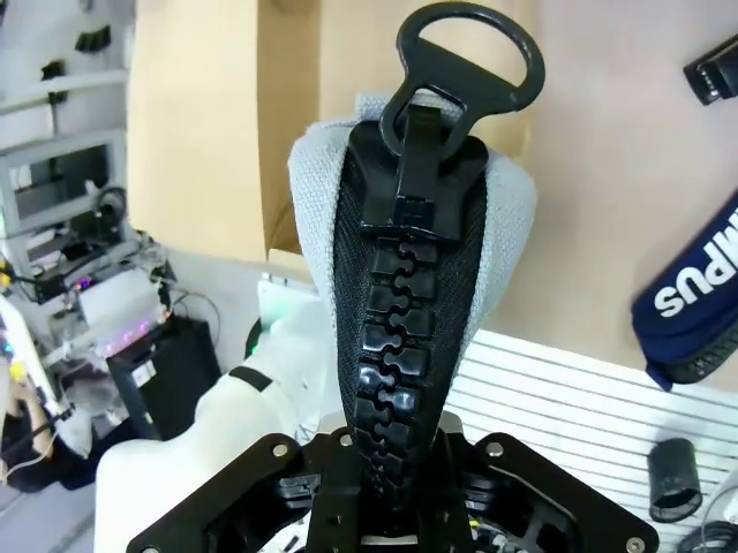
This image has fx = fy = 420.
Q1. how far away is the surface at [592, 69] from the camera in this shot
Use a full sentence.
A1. From where the picture was taken, the surface at [592, 69] is about 25.0 centimeters away.

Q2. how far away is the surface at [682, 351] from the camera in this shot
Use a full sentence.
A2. From where the picture was taken, the surface at [682, 351] is about 23.2 centimeters away.

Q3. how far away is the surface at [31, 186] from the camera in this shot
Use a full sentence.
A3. From where the picture was taken, the surface at [31, 186] is about 189.4 centimeters away.

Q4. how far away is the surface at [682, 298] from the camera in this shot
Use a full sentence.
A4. From where the picture was taken, the surface at [682, 298] is about 25.9 centimeters away.

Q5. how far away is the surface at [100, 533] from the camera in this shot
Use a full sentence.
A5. From where the picture was taken, the surface at [100, 533] is about 31.6 centimeters away.

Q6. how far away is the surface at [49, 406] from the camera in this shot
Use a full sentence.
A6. From where the picture was taken, the surface at [49, 406] is about 156.3 centimeters away.

